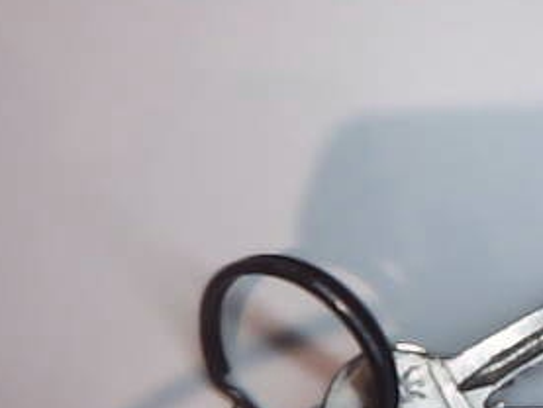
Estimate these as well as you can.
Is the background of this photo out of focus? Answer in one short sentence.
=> Yes, the background is very blurry.
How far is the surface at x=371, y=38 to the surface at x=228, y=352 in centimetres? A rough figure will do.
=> 6 cm
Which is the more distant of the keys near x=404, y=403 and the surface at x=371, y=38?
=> The surface at x=371, y=38 is the more distant one.
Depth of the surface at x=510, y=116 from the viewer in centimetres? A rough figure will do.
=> The camera is 15 cm from the surface at x=510, y=116.
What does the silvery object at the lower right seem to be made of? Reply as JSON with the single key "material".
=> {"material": "metal"}
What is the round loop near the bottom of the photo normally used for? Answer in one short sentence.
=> It looks like a key ring, which is normally used to hold keys together.
